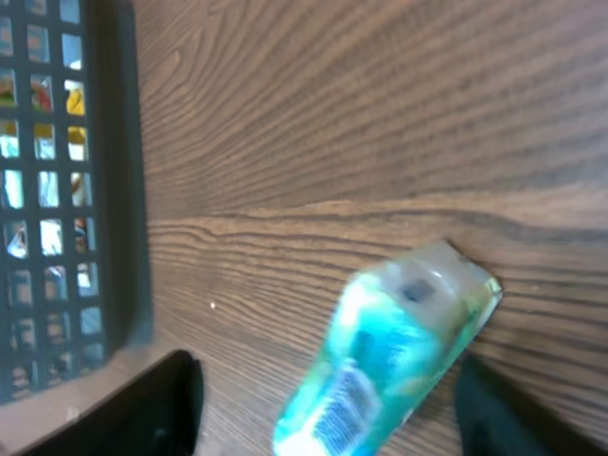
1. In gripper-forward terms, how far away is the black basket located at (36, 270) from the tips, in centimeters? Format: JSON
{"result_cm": 18.5}
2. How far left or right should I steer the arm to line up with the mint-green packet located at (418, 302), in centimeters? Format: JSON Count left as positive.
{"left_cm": -2.4}
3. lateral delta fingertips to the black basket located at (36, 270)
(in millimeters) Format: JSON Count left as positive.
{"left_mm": 213}
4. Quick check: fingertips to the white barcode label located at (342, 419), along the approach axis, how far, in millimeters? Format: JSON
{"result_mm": 5}
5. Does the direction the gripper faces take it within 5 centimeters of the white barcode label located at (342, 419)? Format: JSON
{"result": true}
